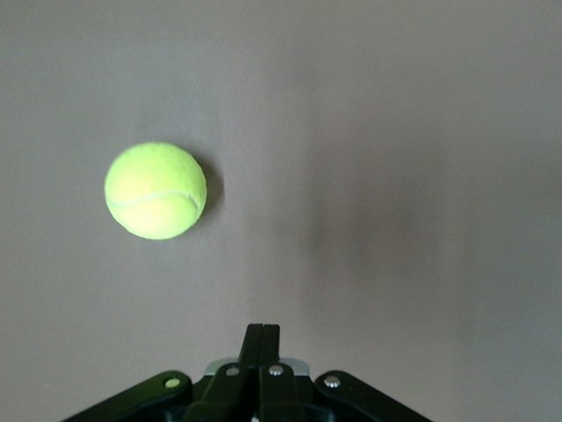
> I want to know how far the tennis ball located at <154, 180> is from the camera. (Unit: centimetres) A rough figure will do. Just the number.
22
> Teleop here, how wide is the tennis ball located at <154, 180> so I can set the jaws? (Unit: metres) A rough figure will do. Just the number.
0.07
